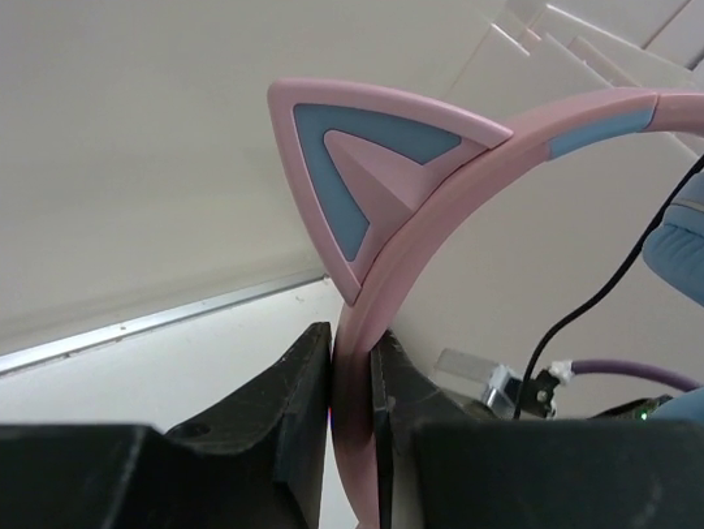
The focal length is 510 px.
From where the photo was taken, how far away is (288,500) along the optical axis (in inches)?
2.84

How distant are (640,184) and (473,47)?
0.304m

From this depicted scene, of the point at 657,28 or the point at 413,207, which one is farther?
the point at 657,28

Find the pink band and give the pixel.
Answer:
(357, 390)

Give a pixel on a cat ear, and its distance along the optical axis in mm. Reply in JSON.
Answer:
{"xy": [363, 175], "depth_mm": 113}

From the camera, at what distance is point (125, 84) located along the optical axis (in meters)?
0.454

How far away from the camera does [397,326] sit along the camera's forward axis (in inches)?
38.61

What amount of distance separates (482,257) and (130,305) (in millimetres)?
537

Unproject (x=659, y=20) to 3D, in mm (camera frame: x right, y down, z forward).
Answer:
(708, -563, 1141)

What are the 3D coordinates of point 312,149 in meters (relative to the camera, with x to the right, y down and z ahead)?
(-0.008, -0.025, 0.111)

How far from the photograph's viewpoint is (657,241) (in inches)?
5.23

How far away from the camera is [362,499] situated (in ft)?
0.447

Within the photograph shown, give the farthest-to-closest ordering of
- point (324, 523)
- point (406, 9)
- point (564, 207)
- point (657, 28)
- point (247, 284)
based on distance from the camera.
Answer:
1. point (657, 28)
2. point (247, 284)
3. point (564, 207)
4. point (324, 523)
5. point (406, 9)

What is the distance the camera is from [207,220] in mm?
681

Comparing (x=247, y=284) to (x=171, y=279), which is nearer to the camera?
(x=171, y=279)

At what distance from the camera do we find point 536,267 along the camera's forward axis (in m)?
0.766

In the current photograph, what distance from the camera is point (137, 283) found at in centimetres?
69.6

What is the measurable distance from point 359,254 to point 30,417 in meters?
0.623

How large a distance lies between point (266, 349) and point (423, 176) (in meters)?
0.718
